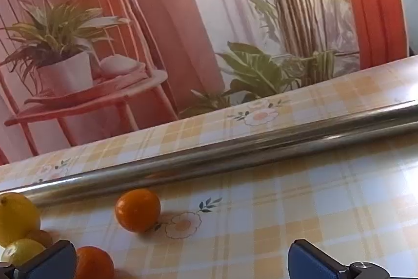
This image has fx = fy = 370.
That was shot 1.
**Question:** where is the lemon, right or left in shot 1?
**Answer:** Left.

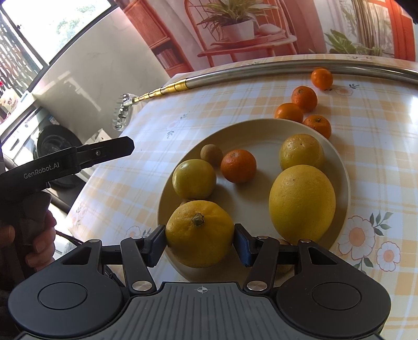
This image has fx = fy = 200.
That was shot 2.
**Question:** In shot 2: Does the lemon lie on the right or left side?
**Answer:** Right.

